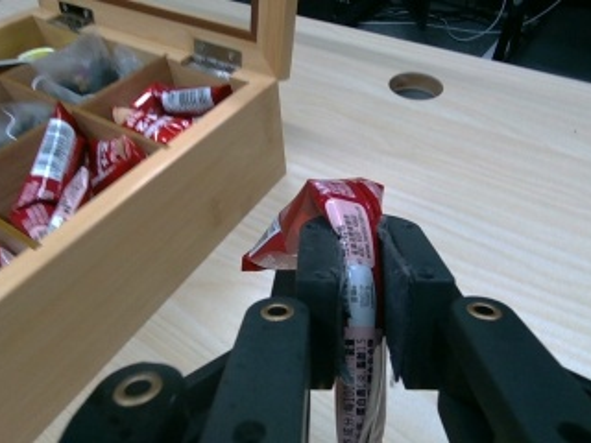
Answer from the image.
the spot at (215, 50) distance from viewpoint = 25.3 cm
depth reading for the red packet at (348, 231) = 8.8 cm
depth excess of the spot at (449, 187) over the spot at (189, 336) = 6.3 cm
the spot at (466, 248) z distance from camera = 23.9 cm
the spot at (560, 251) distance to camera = 23.1 cm
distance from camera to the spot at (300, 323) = 6.5 cm
